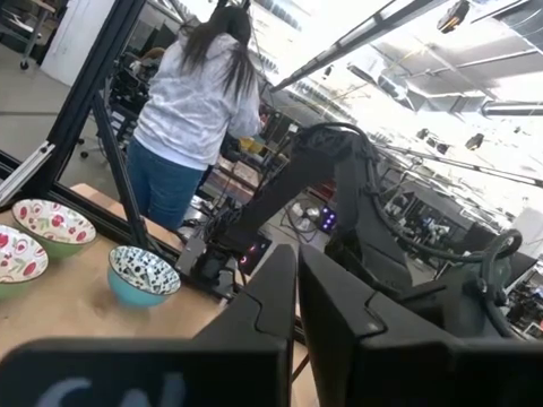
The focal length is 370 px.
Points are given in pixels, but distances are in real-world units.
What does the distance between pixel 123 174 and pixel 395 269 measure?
0.54m

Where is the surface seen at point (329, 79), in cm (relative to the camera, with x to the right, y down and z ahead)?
(71.8, -154.2, 469.2)

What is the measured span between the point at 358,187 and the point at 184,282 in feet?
1.43

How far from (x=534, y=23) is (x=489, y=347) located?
2987 millimetres

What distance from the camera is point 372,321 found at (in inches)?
2.50

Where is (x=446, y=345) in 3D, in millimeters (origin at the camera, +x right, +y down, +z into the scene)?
(17, 14, 37)

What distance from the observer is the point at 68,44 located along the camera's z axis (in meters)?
3.82

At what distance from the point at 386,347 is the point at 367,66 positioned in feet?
16.62

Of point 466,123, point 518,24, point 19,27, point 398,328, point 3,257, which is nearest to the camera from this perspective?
point 398,328

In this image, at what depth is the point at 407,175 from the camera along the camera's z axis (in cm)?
469.4

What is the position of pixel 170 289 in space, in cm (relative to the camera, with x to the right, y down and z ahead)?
(-16.5, 14.1, 59.9)

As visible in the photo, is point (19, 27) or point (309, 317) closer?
point (309, 317)

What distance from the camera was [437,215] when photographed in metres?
4.59

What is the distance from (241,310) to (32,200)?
2.044 feet

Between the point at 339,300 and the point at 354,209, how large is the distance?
1.159 ft

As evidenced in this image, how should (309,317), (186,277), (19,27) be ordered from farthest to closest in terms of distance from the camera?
(19,27) → (186,277) → (309,317)

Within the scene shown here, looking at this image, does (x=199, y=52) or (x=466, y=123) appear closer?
(x=199, y=52)

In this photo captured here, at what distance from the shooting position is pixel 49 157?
668 mm

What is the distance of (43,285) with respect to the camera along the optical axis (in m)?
0.49

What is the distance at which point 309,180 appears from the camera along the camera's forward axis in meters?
0.55

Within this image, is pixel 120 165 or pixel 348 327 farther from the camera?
pixel 120 165

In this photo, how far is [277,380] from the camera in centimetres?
3.8

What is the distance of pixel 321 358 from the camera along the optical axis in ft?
0.25
